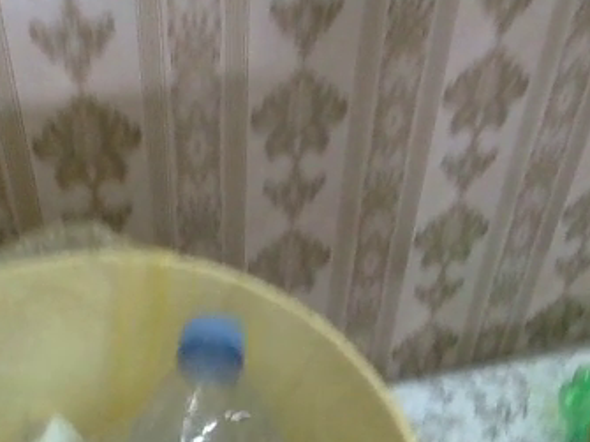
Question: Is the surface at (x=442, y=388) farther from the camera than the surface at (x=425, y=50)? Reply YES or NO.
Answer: YES

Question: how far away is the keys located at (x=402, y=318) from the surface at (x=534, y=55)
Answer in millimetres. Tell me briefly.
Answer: The camera can't see the keys from here.

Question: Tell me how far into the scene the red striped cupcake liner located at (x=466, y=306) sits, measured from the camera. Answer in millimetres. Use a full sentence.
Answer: I'd need a view that shows the red striped cupcake liner, and this one doesn't.

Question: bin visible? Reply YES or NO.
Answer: YES

